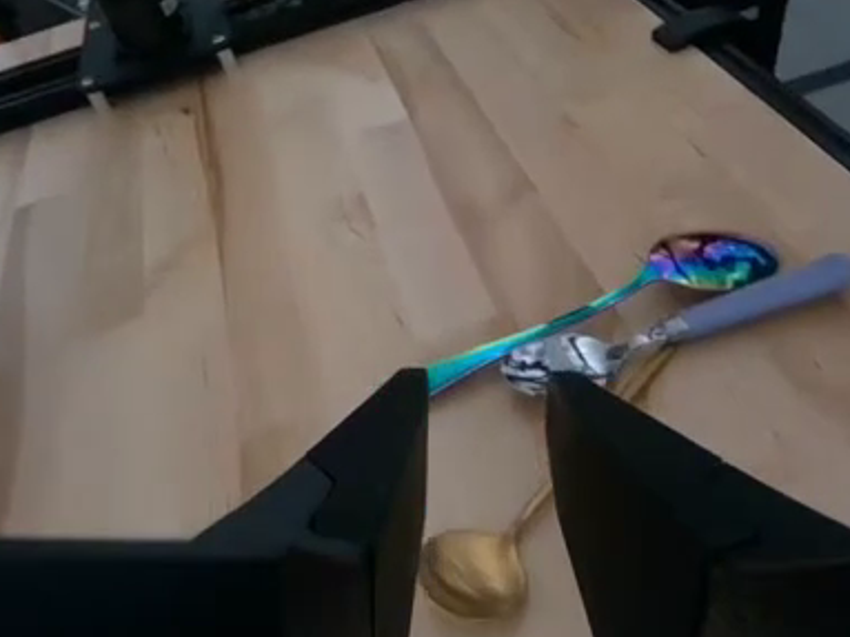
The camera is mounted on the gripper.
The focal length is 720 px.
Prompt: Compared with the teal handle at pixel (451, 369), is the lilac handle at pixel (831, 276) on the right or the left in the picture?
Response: right

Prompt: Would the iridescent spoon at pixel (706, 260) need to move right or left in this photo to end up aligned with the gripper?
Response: left

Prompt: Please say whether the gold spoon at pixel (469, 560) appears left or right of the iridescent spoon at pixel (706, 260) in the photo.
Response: left

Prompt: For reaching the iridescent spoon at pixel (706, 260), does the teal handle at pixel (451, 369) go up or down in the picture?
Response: up

